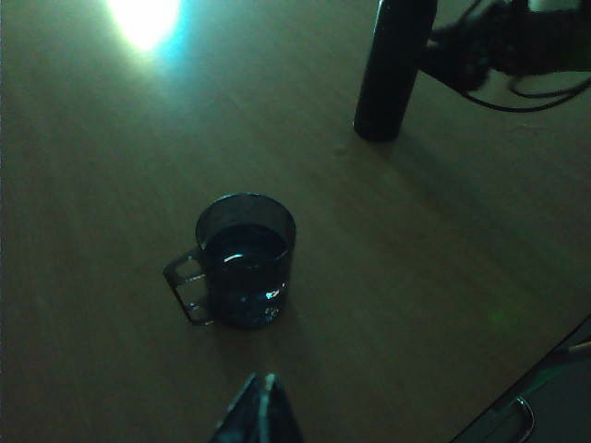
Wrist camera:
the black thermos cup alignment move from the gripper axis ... 103 millimeters right, 109 millimeters up
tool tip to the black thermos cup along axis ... 362 millimeters
